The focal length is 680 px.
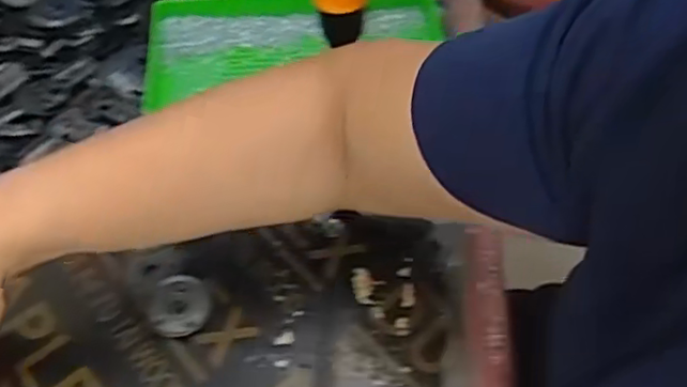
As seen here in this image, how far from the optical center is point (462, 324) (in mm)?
463

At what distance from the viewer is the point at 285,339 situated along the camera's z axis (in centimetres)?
45.8

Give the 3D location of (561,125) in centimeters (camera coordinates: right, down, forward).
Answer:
(8.4, -2.6, 26.4)

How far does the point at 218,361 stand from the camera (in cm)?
44.8

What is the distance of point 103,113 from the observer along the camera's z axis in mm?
554

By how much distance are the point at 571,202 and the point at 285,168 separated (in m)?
0.177

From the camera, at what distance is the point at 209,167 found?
389 millimetres

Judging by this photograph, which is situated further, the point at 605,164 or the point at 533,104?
the point at 533,104

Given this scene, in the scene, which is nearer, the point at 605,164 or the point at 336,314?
the point at 605,164

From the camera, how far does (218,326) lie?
46.0cm

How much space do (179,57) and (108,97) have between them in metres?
0.073

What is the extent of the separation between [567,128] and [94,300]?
0.350m

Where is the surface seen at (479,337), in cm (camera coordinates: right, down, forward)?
(9.1, 9.6, 45.4)

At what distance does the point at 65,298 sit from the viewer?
1.552 feet

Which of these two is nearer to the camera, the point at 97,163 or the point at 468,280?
the point at 97,163

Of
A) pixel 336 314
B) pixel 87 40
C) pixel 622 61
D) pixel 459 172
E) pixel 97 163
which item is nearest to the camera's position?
pixel 622 61

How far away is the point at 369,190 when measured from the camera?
40.8 centimetres

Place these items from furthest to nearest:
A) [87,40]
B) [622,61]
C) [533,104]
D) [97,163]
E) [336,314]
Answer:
[87,40]
[336,314]
[97,163]
[533,104]
[622,61]

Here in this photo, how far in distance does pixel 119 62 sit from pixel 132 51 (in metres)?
0.016

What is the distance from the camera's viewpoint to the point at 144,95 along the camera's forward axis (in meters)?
0.577

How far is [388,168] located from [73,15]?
332mm

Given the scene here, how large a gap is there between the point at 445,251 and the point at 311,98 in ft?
0.571

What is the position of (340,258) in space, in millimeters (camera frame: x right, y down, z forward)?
(-2, 47, 496)
